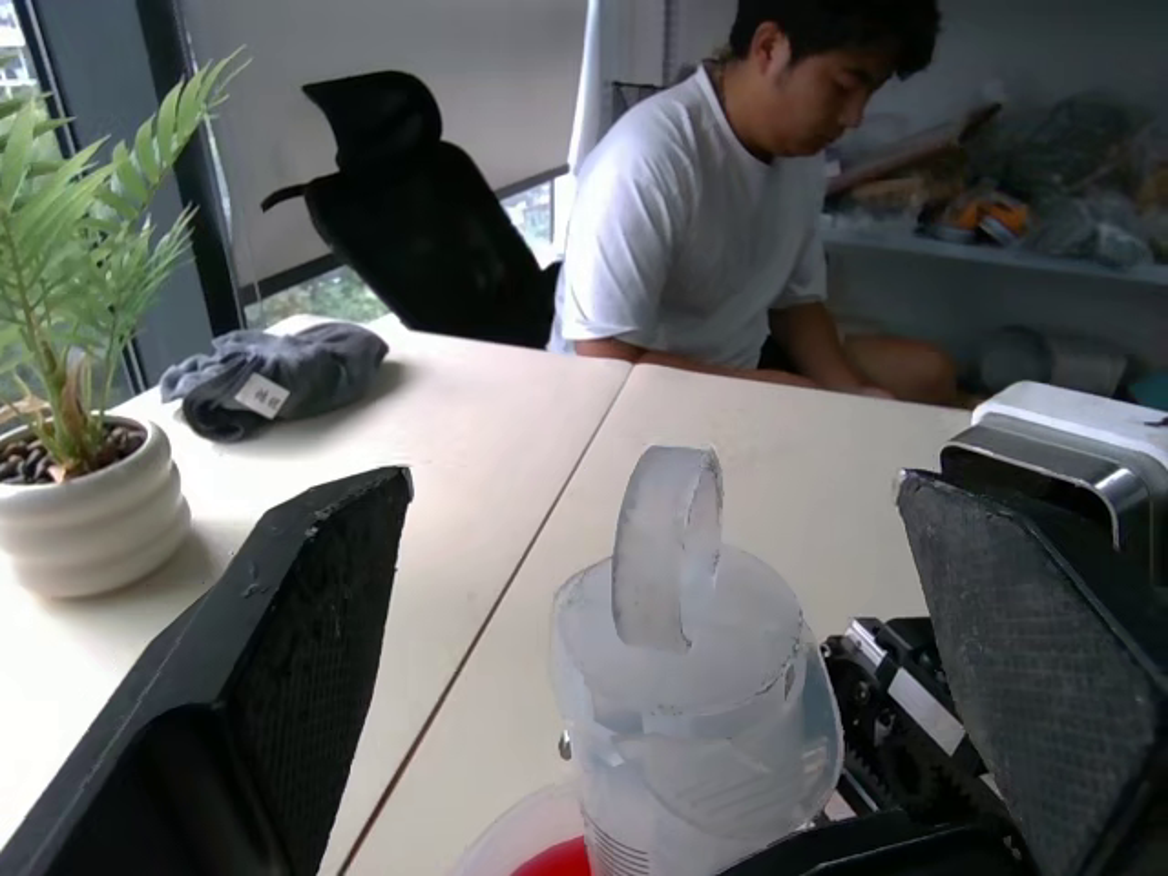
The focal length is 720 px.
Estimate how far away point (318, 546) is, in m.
0.073
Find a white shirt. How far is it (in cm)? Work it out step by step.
Location: (690, 232)
Edges: (684, 353), (708, 75)
Apparent span = sqrt((708 - 684)**2 + (353 - 75)**2) = 279 px
Actual span ~ 36.3 cm
Distance from the camera = focal length * actual span / apparent span = 720 * 36.3 / 279 = 93.7 cm
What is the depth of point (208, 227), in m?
0.898
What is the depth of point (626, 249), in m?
0.887
